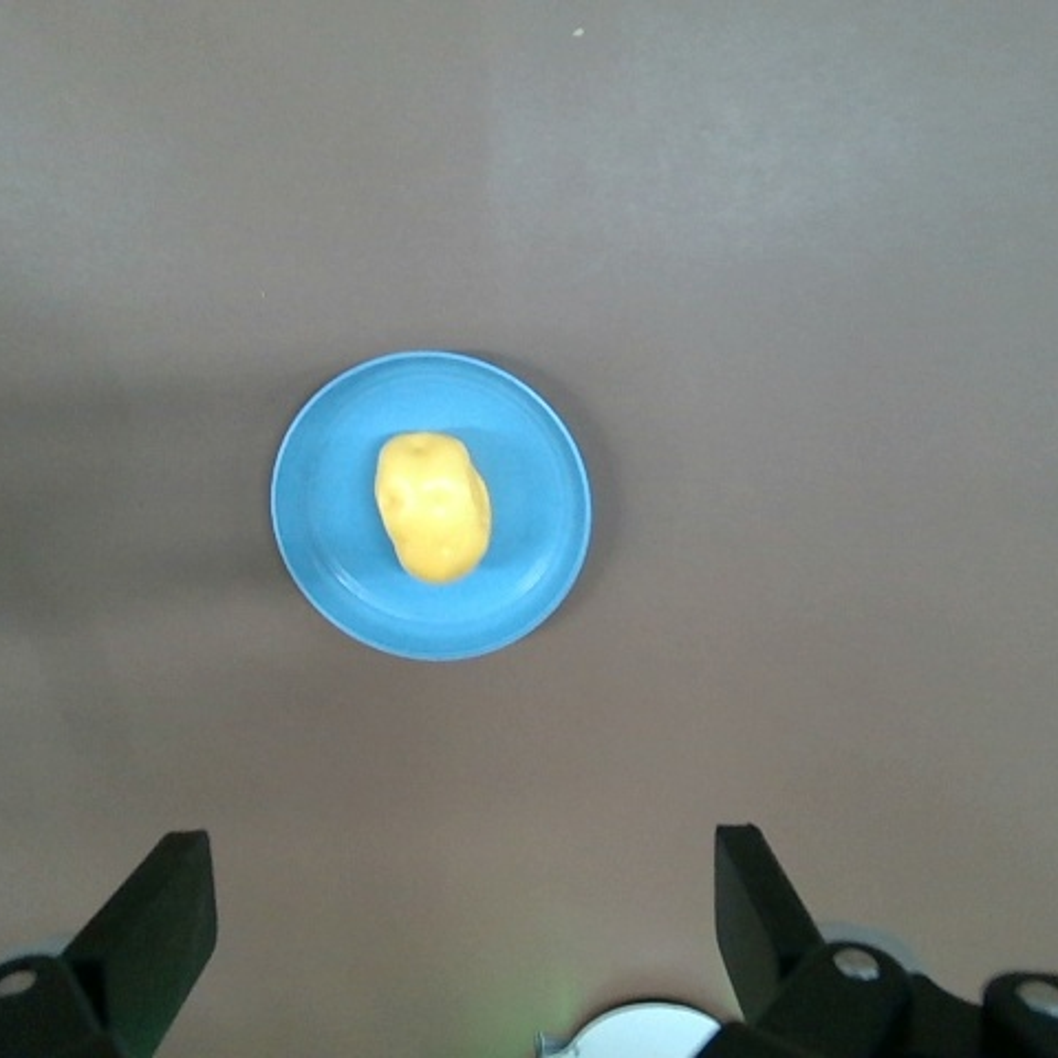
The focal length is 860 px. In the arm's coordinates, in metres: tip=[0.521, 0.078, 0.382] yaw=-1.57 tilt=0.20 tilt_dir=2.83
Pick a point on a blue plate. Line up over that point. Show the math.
Blue plate: at (331, 538)
Spot straight below the gripper: (533, 449)
Gap right in the picture ≈ -0.127 m
Gap up in the picture ≈ -0.058 m
Picture right, in the arm's axes = (cos(yaw), sin(yaw)) = (cos(-1.57), sin(-1.57)) = (0.001, -1.000)
Picture up, in the arm's axes = (-sin(yaw), cos(yaw)) = (1.000, 0.001)
Move = gap right · picture right + gap up · picture up = -0.127 · (0.001, -1.000) + (-0.058) · (1.000, 0.001) = (-0.058, 0.127) m
New position = tip + move = (0.521, 0.078) + (-0.058, 0.127) = (0.463, 0.205) m
Distance to move = √((-0.058)² + 0.127²) = 0.140 m
Lined up before the move (within 0.02 m)? 0.140 ≥ 0.02, so no
